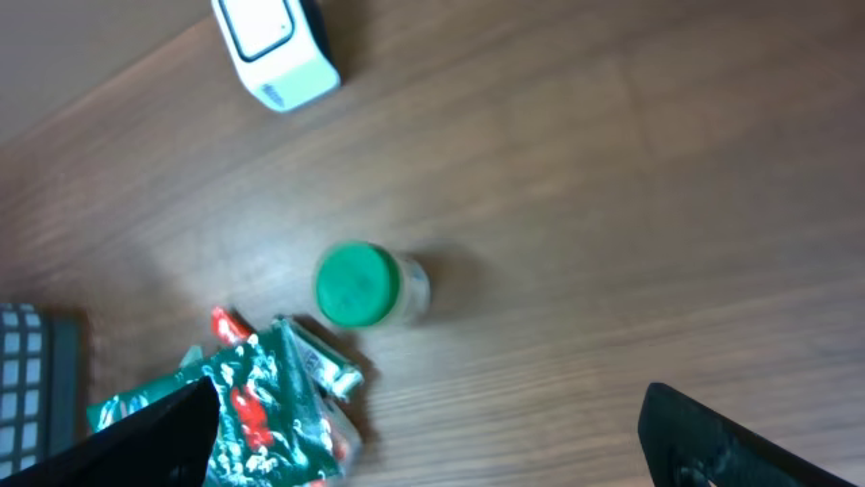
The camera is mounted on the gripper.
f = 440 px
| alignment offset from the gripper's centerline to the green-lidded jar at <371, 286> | left: 4.3 cm, down: 9.0 cm |
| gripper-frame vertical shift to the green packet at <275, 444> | down: 24.7 cm |
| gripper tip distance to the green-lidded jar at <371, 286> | 22.8 cm |
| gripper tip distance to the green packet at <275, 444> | 34.5 cm |
